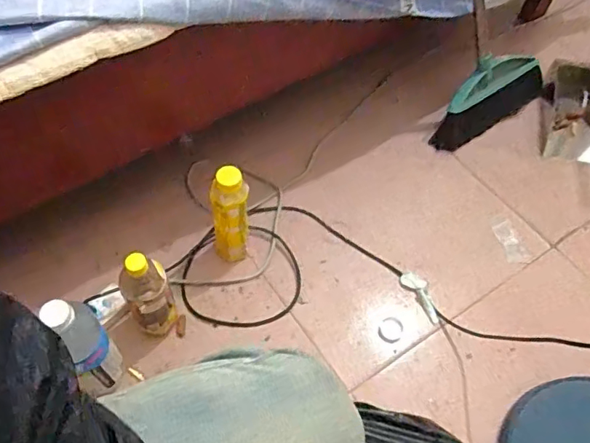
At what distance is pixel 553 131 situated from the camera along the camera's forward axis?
112.6cm

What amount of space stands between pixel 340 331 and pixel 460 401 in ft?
0.697

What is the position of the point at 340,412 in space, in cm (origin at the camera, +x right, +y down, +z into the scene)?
(4.1, 17.4, 47.3)

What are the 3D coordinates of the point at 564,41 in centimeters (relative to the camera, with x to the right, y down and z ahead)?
(64.2, -42.8, 126.9)

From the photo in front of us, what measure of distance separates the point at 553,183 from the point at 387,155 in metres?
0.332

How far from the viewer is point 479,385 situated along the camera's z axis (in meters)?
0.841

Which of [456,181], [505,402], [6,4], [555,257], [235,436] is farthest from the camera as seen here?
[456,181]

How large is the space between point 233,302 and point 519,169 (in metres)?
0.646

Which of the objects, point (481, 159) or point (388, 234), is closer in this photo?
point (388, 234)

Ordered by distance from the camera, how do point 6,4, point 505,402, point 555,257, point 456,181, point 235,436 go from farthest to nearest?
point 456,181 → point 555,257 → point 505,402 → point 6,4 → point 235,436

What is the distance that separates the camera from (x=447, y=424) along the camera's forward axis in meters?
0.803

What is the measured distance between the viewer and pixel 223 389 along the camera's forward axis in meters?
0.456

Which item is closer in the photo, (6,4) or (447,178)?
(6,4)

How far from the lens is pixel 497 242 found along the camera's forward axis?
0.984 m

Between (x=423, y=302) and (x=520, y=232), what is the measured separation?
24.8 centimetres

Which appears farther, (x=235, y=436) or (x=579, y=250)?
(x=579, y=250)

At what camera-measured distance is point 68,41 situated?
598 mm

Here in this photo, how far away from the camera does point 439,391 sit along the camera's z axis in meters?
0.833

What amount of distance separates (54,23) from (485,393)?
2.667ft

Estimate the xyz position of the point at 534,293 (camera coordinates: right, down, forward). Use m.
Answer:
(0.415, 0.126, 0.920)

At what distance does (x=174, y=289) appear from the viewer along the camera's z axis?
882mm

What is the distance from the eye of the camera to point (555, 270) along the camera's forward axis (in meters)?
0.946

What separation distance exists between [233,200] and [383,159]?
0.412m
